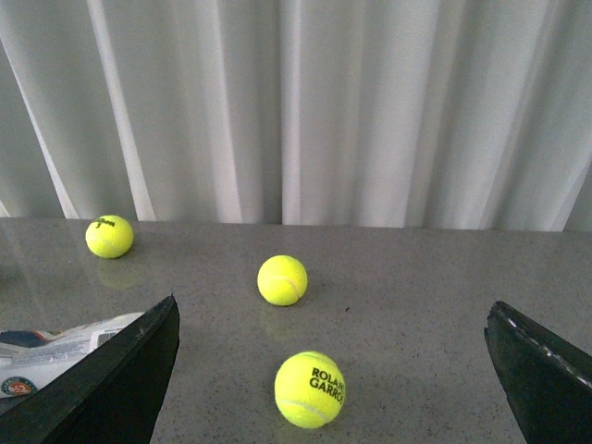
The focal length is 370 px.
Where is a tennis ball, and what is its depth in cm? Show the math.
Position in the image: (309, 379)
Edges: (292, 356), (326, 423)
Apparent size = sqrt((326 - 292)^2 + (423 - 356)^2) = 75 px
True size: about 6.5 cm
Depth = focal length * true size / apparent size = 370 * 6.5 / 75 = 32.1 cm
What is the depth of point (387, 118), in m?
0.604
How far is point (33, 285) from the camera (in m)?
0.547
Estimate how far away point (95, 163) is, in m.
0.686
